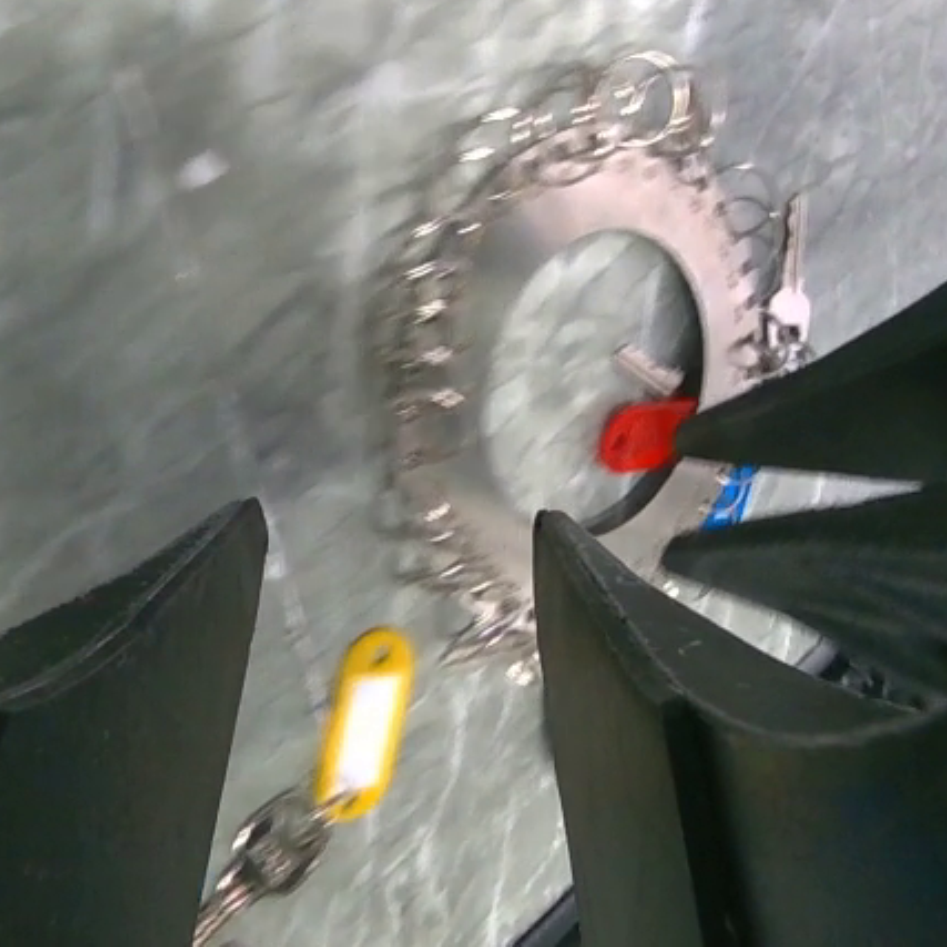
<question>If pixel rows were numbered from the bottom of the photo upward, which of the yellow-tagged key at (360,735) or the red key at (637,438) would sit on a higher-numbered row?</question>
<answer>the red key</answer>
<question>Loading items starting from the right side of the image, is the red key at (637,438) loaded after or before the yellow-tagged key at (360,735)?</question>
<answer>before</answer>
<question>Which way should the camera pan to push the red key at (637,438) out of the frame as quickly as possible: left or right?</question>
<answer>left</answer>
